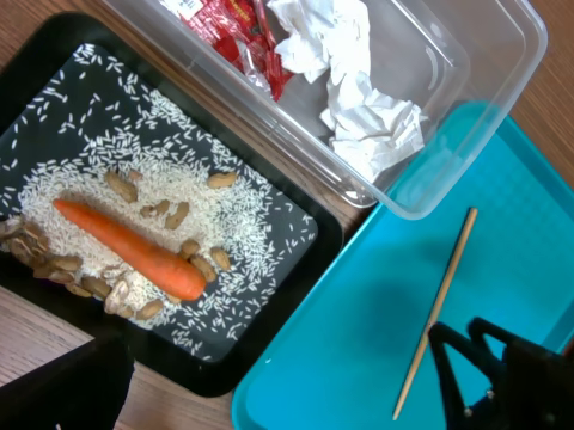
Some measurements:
Need depth of the red wrapper at (237, 29) from the camera.
Options: 31.0cm | 53.4cm
Answer:
31.0cm
need distance the carrot at (129, 244) to the spot at (74, 269)
Options: 5.0cm | 2.0cm | 3.1cm
Answer:
5.0cm
How much further from the lens than the carrot at (129, 244) is the spot at (391, 233)?
Options: 15.4cm | 7.2cm | 33.0cm
Answer:
7.2cm
What is the direct line distance between the thin wooden stick at (438, 303) and the red wrapper at (237, 29)?
Options: 65.0cm | 16.4cm | 8.3cm | 32.7cm
Answer:
32.7cm
In this picture, how far from the camera is the thin wooden stick at (438, 303)?
Options: 28.6cm | 40.1cm
Answer:
40.1cm
Where along the depth axis is the spot at (523, 108), counting from the camera?
Options: 56.9cm | 19.9cm | 28.3cm | 40.1cm
Answer:
40.1cm
